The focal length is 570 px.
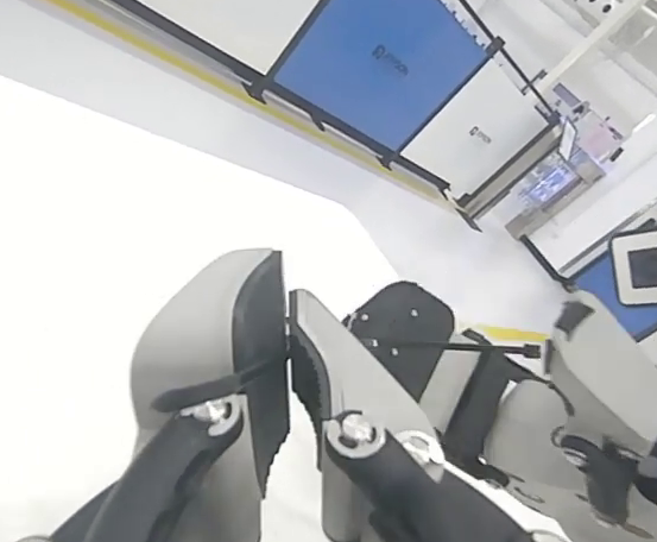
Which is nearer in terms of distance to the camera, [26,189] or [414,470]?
[414,470]

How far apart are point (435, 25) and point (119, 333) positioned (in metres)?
2.811

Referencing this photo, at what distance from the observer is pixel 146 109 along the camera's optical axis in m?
1.947

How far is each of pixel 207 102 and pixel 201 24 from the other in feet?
1.018

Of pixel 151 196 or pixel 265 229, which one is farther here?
pixel 265 229

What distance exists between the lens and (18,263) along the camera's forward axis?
0.311m

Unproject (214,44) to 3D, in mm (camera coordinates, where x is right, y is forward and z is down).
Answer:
(-493, 2341, -974)

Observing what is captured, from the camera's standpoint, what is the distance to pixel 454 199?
13.687 ft

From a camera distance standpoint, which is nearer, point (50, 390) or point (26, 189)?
point (50, 390)

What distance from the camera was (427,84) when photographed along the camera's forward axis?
10.118ft

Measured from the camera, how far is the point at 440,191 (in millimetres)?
4070

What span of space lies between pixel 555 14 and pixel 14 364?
5090mm

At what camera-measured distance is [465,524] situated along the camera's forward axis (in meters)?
0.077

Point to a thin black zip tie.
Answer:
(475, 347)

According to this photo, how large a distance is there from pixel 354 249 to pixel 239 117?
6.334ft

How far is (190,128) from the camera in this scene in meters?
2.086

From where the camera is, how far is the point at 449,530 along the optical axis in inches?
2.97

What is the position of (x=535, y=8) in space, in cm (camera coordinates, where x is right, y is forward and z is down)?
(163.9, 457.5, -209.1)
